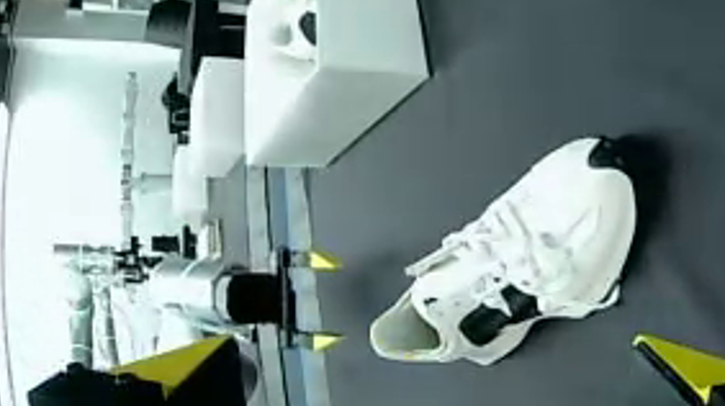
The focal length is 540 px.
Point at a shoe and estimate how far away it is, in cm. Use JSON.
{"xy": [543, 255], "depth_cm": 35.0}
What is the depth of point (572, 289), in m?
0.344
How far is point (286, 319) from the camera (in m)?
0.669
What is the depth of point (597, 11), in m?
0.419
